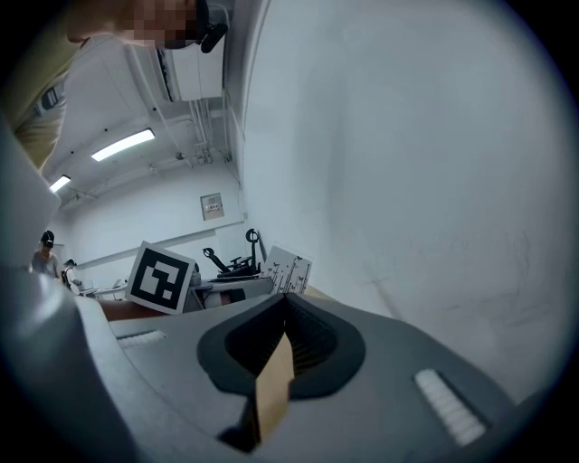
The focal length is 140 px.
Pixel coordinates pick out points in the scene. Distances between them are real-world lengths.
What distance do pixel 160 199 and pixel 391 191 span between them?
343.5 centimetres

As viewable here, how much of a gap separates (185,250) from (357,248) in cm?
304.6

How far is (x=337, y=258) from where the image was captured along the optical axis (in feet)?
1.149

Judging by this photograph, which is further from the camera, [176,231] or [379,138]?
[176,231]

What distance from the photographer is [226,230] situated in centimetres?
260.6

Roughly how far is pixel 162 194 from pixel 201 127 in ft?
5.188

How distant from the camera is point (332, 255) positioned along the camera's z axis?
0.373m

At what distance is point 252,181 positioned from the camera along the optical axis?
1311mm

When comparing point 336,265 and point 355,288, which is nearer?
point 355,288

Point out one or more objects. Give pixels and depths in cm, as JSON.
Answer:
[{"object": "card", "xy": [288, 269], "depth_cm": 25.1}]

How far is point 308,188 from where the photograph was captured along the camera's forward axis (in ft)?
1.370

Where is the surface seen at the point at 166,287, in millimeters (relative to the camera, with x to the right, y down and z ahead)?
(-120, 58, 103)

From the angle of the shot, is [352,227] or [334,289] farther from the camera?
[334,289]

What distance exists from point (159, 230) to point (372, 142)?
3.334 meters

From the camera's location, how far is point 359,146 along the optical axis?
21.7 centimetres

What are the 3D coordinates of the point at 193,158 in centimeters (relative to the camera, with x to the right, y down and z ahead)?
(-191.4, -142.2, 228.1)

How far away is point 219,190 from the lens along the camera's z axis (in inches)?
102.02

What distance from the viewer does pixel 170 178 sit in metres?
2.250
